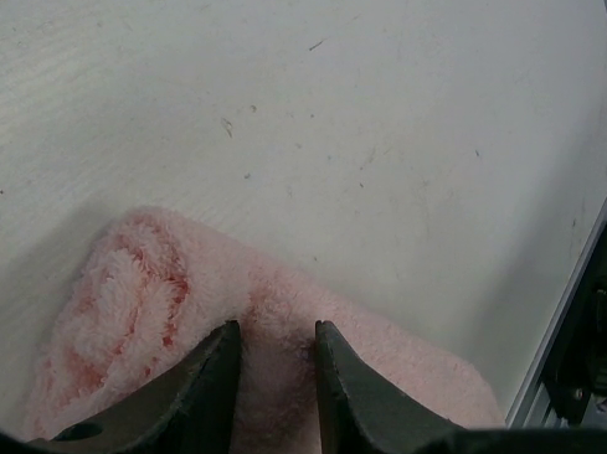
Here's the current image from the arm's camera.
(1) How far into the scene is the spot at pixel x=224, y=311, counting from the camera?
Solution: Approximately 14.2 cm
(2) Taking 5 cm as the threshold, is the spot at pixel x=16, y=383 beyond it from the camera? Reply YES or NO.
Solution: YES
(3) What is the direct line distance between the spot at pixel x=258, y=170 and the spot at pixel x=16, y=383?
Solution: Approximately 10.9 cm
